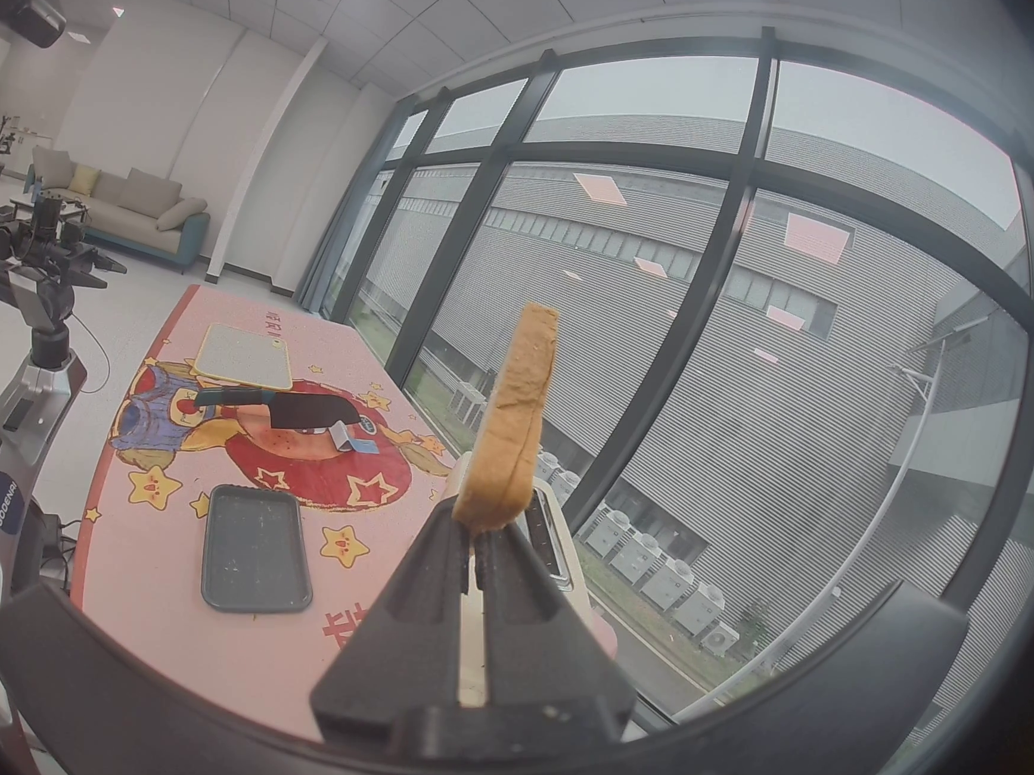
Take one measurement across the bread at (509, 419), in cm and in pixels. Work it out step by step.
Real size: about 1.5 cm
Opposite edges: (485, 412), (541, 430)
Size in the image = sqrt((541 - 485)^2 + (430 - 412)^2) = 59 px
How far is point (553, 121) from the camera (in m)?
1.661
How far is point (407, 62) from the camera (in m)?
2.358
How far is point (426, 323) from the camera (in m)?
2.034
